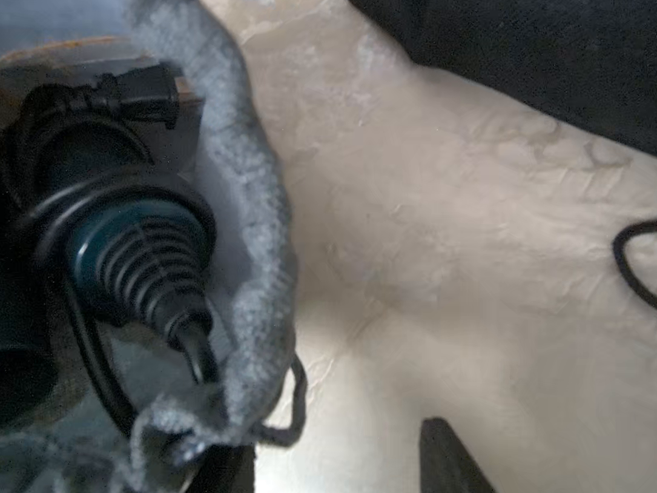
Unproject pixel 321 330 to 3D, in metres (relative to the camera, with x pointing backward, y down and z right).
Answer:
(-0.150, 0.028, -0.002)

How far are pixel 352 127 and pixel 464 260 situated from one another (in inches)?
2.59

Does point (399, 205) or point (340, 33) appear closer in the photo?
point (399, 205)

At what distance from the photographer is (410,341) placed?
0.456 feet

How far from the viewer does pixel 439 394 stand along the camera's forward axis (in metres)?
0.133

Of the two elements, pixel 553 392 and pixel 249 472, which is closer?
pixel 249 472

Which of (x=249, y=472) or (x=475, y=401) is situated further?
(x=475, y=401)

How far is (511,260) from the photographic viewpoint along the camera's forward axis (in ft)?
0.438

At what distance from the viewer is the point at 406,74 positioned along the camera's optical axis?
15.9cm

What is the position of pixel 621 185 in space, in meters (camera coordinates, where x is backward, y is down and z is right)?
(-0.127, -0.019, 0.094)

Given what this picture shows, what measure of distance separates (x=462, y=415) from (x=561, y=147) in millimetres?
88

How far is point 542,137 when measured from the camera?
0.451 feet

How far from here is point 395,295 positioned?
14.3cm

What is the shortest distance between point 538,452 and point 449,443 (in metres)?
0.053

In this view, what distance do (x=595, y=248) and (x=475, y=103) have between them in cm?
6.2

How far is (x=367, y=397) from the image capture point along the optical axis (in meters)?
0.140

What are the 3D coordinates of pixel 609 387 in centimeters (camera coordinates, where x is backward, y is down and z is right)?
(-11.9, 3.8, 8.1)

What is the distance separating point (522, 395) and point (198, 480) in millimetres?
95

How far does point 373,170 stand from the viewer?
15.5 cm

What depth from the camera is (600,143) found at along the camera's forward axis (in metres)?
0.131

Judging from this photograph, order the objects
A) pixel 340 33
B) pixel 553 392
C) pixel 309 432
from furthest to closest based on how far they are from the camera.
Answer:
pixel 340 33
pixel 309 432
pixel 553 392

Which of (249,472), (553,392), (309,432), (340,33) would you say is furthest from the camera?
(340,33)
